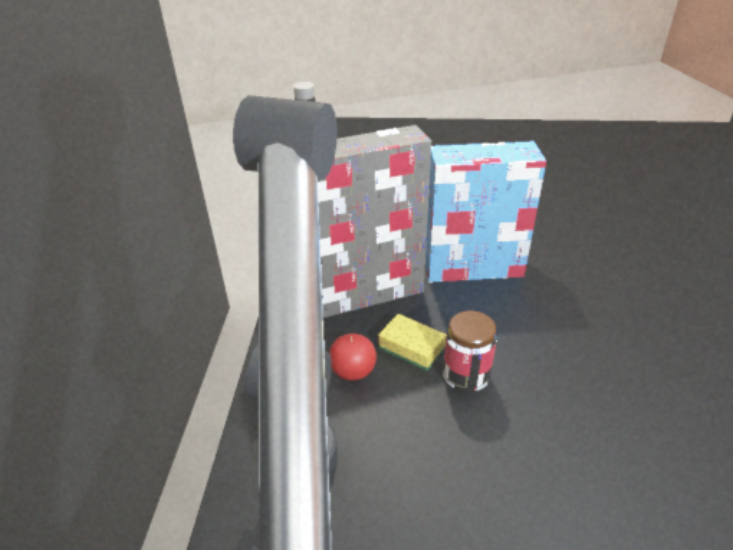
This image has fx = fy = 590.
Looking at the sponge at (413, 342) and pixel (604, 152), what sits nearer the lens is the sponge at (413, 342).
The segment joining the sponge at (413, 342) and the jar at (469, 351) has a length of 11.0 cm.
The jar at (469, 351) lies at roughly 76.8 cm from the camera.
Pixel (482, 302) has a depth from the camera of 96.8 cm.
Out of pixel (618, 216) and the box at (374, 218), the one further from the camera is pixel (618, 216).
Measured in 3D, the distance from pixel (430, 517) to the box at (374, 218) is 41.5 cm.
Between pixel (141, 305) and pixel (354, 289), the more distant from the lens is pixel (141, 305).
